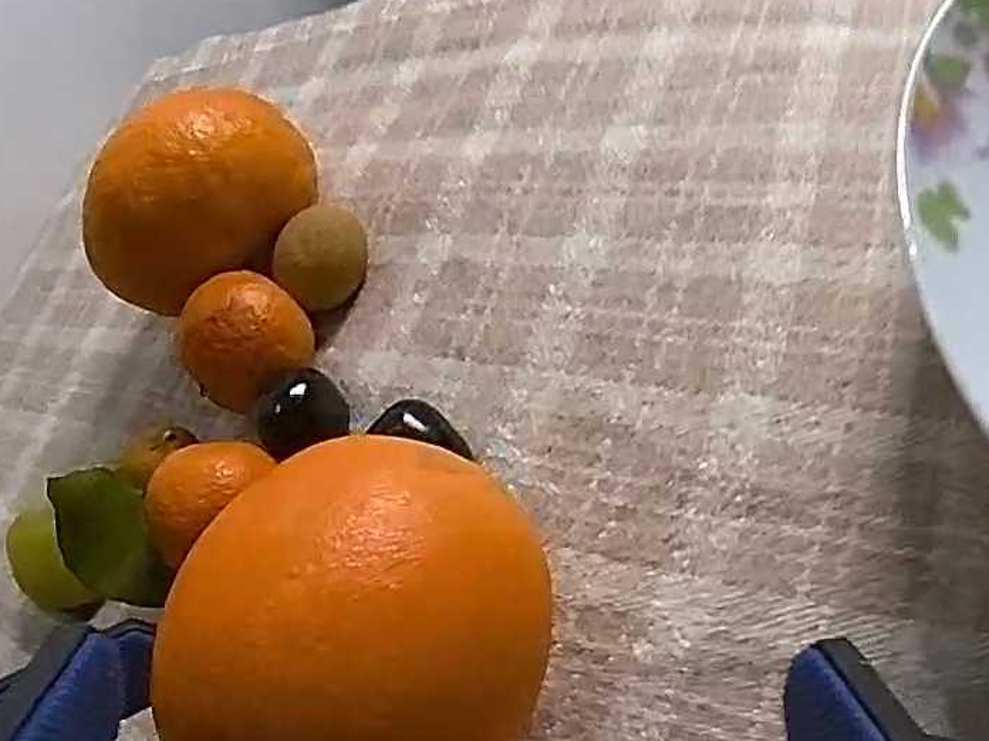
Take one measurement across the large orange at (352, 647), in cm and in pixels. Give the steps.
Actual size ≈ 6.1 cm
Opposite edges: (170, 594), (537, 701)
Apparent size = √((537 - 170)² + (701 - 594)²) = 382 px
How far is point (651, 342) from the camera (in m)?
0.187
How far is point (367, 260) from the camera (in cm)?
25.3
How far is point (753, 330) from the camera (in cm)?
17.5
